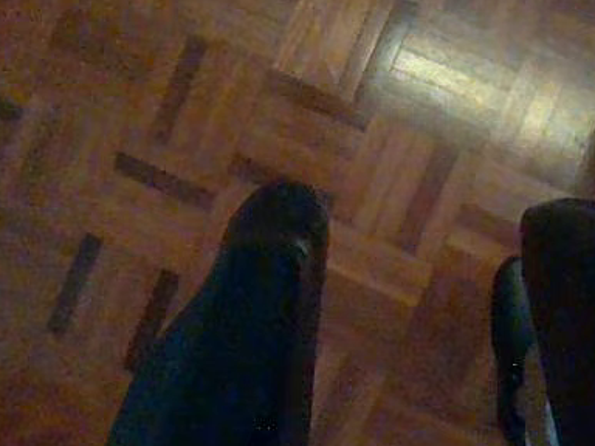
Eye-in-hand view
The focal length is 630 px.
(1) Which has the larger depth value, the spot at pixel (230, 273) or the spot at pixel (412, 366)?
Solution: The spot at pixel (412, 366).
(2) What's the depth of the spot at pixel (166, 90) in this frame?
Solution: ~67.9cm.
(3) closer to camera: the spot at pixel (123, 329) or the spot at pixel (464, 59)?
Solution: The spot at pixel (464, 59).
(4) Work out how far the spot at pixel (42, 175) is from the camera's viewpoint.
Solution: ~71.7cm.
(5) For this image, determine the depth of the spot at pixel (129, 203).
Solution: ~69.7cm.
(6) Distance of the spot at pixel (464, 59) relative to the spot at pixel (42, 175)?
Solution: ~46.6cm.
